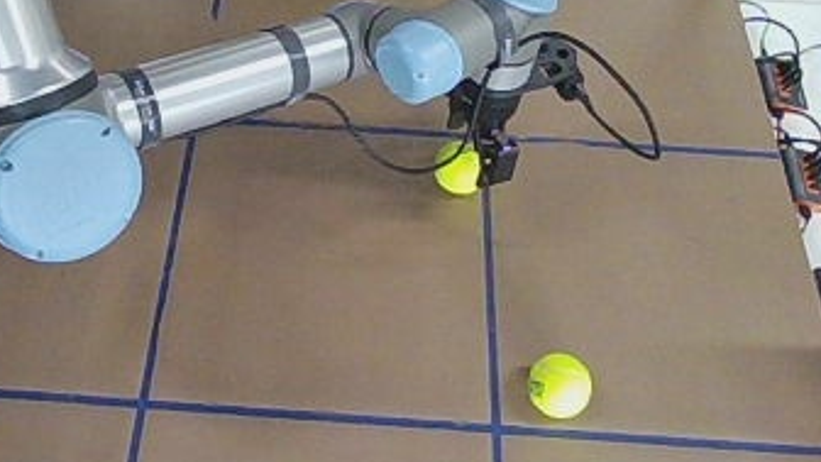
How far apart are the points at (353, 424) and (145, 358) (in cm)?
25.3
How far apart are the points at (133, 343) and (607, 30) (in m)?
0.823
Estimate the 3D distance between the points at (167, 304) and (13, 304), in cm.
18.7
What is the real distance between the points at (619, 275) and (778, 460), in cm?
26.2
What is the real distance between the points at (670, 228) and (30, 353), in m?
0.809
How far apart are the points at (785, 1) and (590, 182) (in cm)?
62.6
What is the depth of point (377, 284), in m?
1.112
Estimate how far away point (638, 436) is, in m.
1.004
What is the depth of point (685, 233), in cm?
115.3
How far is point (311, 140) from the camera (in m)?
1.228
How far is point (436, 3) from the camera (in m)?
1.387
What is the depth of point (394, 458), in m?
0.990
